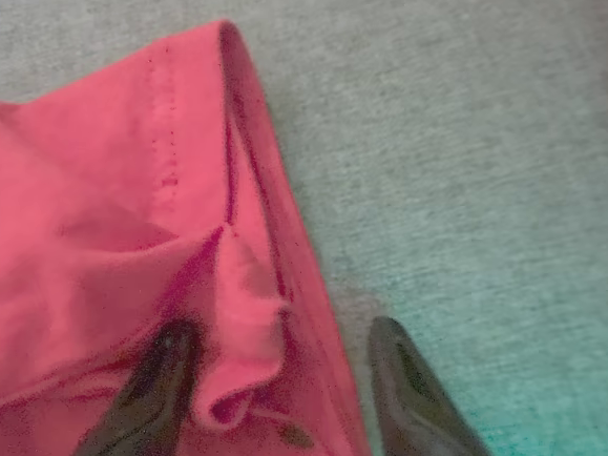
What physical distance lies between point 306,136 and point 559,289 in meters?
0.06

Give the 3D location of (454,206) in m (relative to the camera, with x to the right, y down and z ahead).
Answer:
(0.030, -0.004, 0.106)

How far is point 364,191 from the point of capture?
0.364 feet

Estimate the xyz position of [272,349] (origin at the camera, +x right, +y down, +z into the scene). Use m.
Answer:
(-0.006, 0.022, 0.092)

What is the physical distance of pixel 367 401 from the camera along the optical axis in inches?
3.82

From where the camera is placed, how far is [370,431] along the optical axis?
3.69 inches

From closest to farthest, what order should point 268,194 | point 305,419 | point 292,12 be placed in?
1. point 305,419
2. point 268,194
3. point 292,12

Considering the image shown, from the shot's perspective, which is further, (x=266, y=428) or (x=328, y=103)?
(x=328, y=103)

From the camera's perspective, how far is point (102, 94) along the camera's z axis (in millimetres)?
125

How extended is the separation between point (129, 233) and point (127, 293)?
0.01m

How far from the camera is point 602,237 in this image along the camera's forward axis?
9.8 cm

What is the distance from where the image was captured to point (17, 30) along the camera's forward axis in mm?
158

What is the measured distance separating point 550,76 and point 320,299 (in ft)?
0.22

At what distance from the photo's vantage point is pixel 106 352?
0.10 meters

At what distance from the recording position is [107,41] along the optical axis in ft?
0.48

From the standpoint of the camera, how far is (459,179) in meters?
0.11

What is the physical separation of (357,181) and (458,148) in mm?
21

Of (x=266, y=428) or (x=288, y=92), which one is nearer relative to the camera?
(x=266, y=428)

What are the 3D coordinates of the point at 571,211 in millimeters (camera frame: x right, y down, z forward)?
(50, -3, 101)

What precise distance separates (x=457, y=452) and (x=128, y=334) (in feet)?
0.21

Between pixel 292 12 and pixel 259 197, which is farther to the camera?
pixel 292 12

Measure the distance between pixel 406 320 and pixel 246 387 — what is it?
3.3 cm

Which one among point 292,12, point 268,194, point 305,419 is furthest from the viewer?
point 292,12
